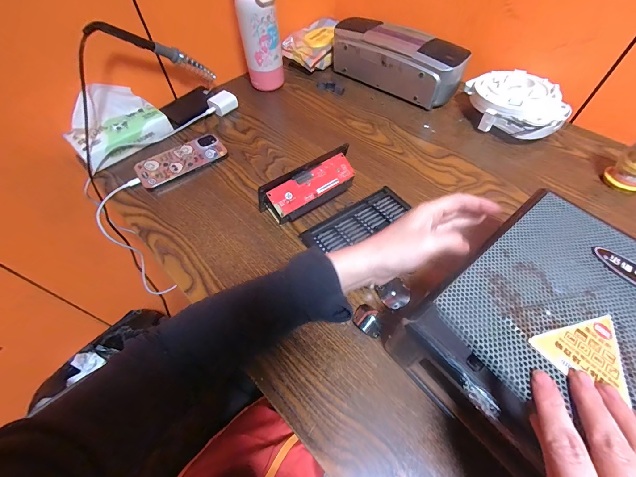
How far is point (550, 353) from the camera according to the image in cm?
20.1

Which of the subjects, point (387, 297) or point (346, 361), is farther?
point (387, 297)

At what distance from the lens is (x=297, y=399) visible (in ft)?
0.972

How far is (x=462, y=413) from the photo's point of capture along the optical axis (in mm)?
269

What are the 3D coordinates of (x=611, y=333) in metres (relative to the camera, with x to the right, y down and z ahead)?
(0.219, 0.071, 0.218)

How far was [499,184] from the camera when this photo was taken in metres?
0.458

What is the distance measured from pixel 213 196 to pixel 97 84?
0.237 m

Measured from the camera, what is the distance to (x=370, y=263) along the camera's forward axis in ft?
0.832

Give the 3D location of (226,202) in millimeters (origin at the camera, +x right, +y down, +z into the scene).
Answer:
(-139, -55, 440)

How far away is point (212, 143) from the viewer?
0.495 metres

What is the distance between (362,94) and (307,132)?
15.5cm

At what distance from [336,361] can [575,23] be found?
623 millimetres

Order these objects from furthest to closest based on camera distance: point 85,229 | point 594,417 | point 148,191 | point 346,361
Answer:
point 85,229, point 148,191, point 346,361, point 594,417

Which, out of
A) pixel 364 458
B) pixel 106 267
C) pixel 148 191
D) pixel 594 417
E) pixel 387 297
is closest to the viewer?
pixel 594 417

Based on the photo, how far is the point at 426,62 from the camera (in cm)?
51.3

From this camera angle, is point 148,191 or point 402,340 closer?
point 402,340

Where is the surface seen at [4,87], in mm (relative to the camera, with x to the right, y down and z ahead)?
(-366, -177, 340)

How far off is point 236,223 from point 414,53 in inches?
17.02

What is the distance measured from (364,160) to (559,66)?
0.374m

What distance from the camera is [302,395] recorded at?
29.8 cm

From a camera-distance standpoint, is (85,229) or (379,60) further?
(85,229)

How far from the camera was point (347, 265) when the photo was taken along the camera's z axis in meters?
0.256

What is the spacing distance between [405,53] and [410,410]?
1.824 feet
